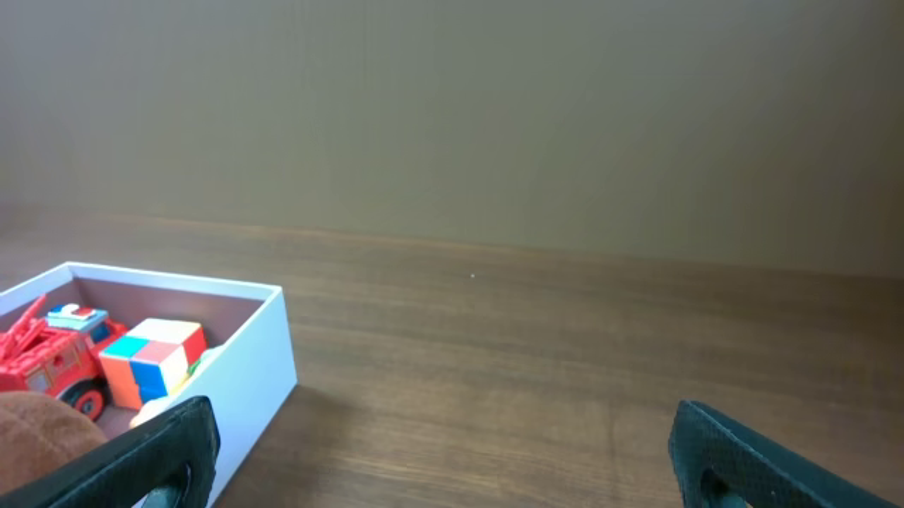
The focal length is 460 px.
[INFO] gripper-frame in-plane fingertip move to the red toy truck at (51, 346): Left by 10.5 in / down by 4.4 in.
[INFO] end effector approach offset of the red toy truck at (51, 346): 7.0 in.
